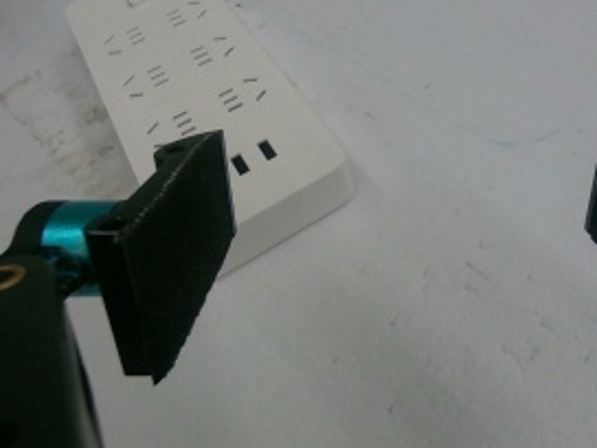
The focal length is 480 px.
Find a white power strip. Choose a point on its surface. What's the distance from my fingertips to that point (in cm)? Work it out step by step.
Where the fingertips would meet: pixel (410, 211), depth: about 11.2 cm
White power strip: pixel (187, 75), depth: about 25.3 cm
Forward = object depth - fingertip depth = 25.3 - 11.2 = 14.1 cm
Right of the fingertips: about -10.7 cm
Down from the fingertips: about -6.4 cm
Total distance = sqrt(forward^2 + right^2 + down^2) = sqrt(14.1^2 + (-10.7)^2 + (-6.4)^2) = 18.8 cm
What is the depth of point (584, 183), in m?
0.23
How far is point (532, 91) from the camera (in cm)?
26.7
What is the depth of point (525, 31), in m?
0.30
